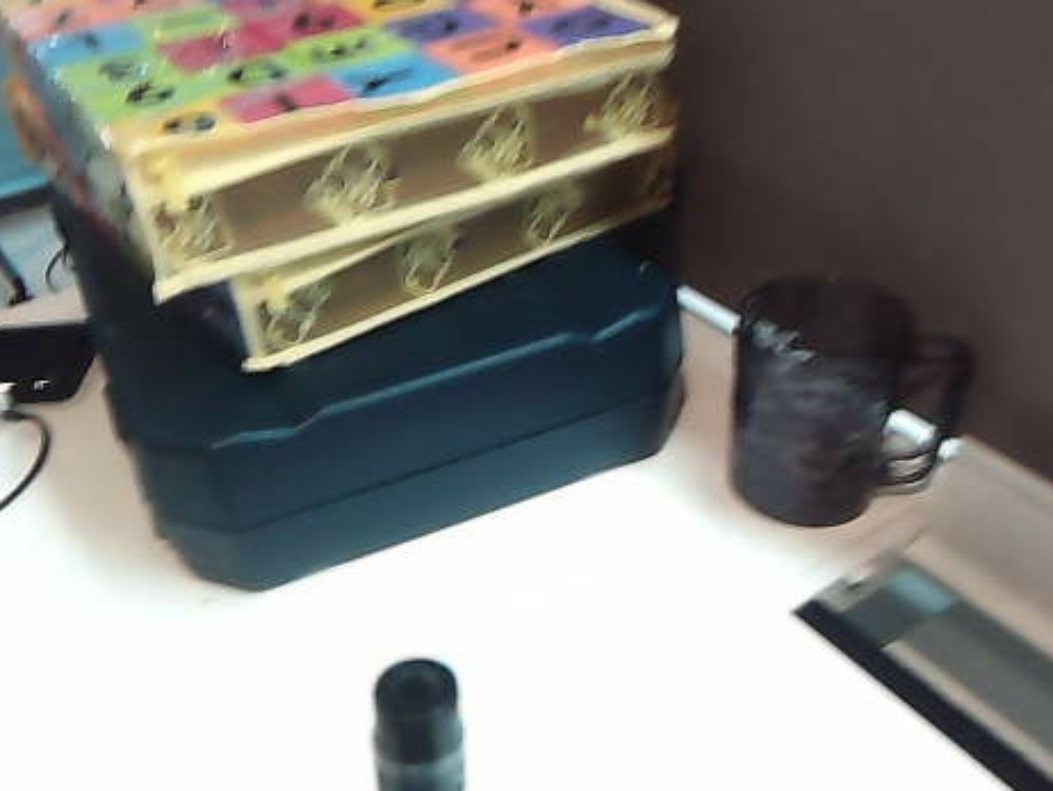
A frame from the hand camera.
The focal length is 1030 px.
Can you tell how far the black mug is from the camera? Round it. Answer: 48 cm
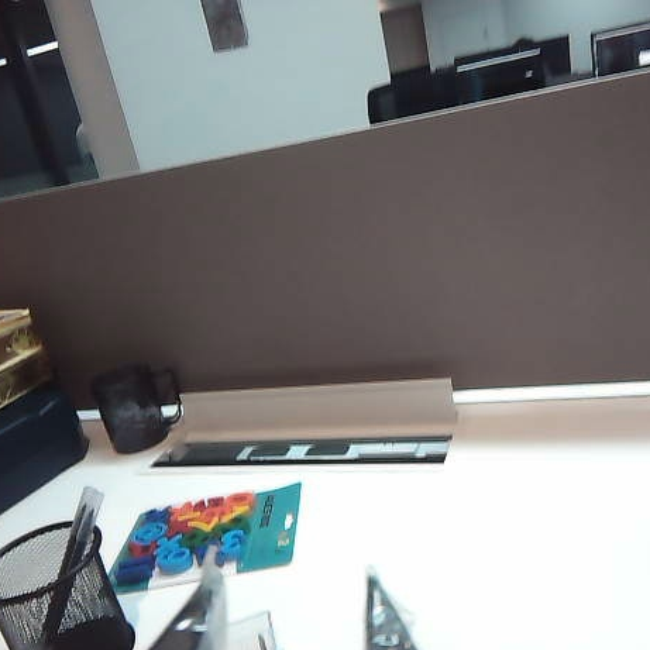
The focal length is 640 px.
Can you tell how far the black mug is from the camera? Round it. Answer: 83 cm
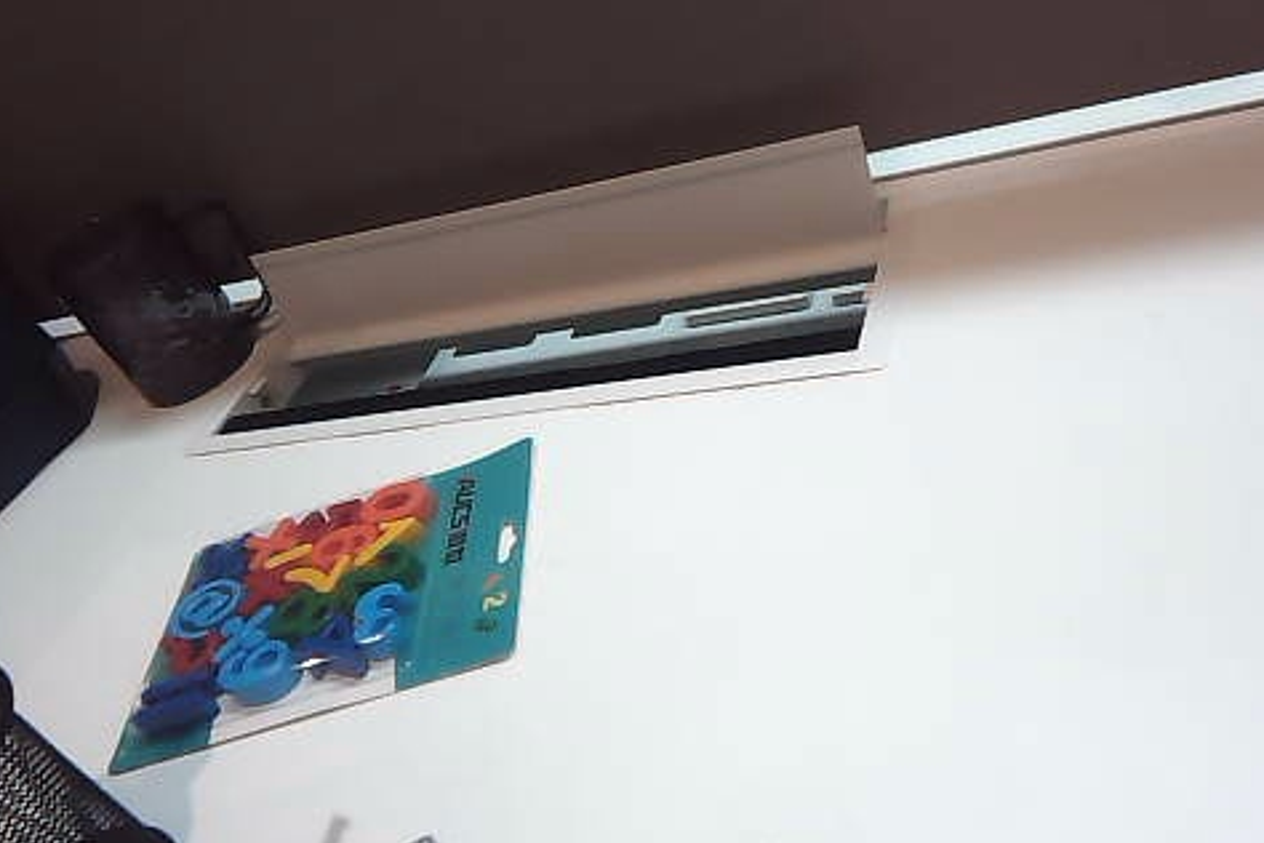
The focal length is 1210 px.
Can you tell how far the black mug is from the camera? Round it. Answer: 68 cm
